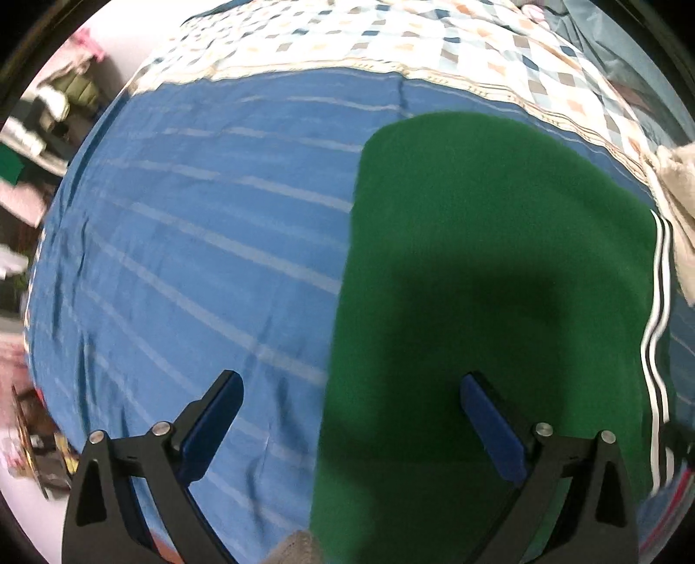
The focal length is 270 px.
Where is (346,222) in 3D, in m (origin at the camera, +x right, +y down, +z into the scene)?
(-0.002, -0.056, 0.199)

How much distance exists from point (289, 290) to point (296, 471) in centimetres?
13.5

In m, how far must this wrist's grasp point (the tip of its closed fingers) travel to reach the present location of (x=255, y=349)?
0.089

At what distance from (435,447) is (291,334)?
4.74 inches

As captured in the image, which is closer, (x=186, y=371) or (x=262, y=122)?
(x=186, y=371)

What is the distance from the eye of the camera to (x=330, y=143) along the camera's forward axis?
0.723 feet

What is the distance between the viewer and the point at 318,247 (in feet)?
0.647

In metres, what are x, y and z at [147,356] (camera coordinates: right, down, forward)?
(-0.195, 0.059, 0.200)

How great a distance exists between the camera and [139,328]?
208mm

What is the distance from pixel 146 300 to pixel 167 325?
0.047 meters

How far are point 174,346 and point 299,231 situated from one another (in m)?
0.150

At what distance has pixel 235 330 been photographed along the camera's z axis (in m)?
0.192

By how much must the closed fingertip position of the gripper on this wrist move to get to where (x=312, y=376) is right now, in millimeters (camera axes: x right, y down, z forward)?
(-25, 21, 46)

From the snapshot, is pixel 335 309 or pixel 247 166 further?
pixel 247 166

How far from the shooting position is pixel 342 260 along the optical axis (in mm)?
192

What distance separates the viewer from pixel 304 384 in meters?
0.176

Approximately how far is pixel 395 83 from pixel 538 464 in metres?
0.344

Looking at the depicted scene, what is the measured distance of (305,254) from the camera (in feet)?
0.649

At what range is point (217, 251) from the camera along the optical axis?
211 millimetres

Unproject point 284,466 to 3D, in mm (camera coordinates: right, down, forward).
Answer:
(-48, 125, 163)

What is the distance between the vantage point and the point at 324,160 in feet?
0.709

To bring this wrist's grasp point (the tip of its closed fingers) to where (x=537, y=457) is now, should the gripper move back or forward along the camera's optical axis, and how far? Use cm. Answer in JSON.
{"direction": "back", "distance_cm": 7.8}

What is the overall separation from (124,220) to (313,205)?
270 millimetres

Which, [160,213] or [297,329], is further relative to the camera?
[160,213]

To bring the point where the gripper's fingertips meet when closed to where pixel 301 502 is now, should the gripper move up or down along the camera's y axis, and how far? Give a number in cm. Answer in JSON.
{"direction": "down", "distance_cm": 11.9}
